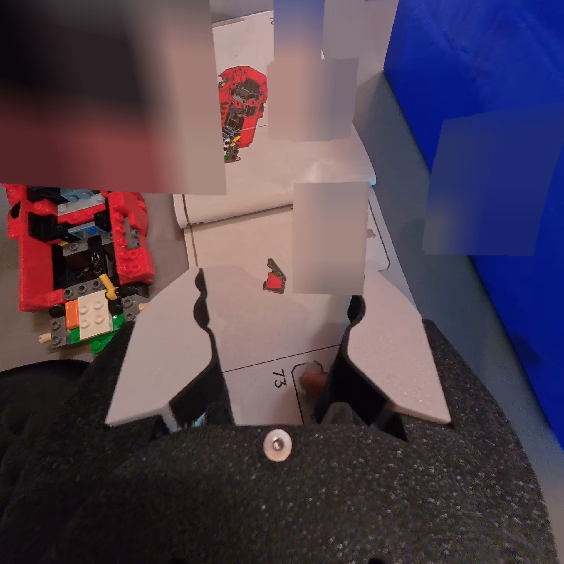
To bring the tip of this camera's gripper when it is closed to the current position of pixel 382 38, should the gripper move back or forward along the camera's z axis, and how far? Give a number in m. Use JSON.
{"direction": "forward", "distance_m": 0.048}

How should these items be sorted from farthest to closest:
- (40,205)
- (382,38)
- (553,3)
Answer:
(382,38), (40,205), (553,3)

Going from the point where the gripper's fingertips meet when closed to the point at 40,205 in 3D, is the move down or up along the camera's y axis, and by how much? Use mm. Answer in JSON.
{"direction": "up", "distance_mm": 35}

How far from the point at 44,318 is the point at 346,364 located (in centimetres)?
18.1

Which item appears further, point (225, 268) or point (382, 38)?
point (382, 38)

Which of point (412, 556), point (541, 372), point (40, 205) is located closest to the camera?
point (412, 556)

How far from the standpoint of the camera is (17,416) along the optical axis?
0.114 metres

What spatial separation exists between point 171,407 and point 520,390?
0.168 meters

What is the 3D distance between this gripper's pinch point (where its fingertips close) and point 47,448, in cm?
11.5

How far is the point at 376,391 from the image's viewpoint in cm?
6.3

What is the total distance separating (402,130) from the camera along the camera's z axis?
0.553 ft

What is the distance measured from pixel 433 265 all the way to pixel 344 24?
215 millimetres

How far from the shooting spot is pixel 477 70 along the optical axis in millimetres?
106

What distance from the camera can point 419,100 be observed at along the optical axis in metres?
0.149

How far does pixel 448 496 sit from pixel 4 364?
0.708ft

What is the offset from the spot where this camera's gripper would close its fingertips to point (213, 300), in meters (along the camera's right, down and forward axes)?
(-0.040, 0.021, 0.000)

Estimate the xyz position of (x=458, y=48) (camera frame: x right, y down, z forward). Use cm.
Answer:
(8.4, -11.2, 11.3)

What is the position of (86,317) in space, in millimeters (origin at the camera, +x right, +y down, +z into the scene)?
(-107, 19, 130)

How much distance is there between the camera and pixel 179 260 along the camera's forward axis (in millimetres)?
152

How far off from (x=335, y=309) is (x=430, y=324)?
59 millimetres

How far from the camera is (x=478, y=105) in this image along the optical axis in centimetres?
11.0

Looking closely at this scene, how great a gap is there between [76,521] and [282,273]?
12.0 cm

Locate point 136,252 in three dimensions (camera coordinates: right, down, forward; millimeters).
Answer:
(-81, -16, 132)

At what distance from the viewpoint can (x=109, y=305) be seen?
13.1 centimetres

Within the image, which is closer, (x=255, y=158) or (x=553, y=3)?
(x=553, y=3)

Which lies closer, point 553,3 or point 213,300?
point 553,3

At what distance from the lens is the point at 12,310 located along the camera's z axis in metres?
0.147
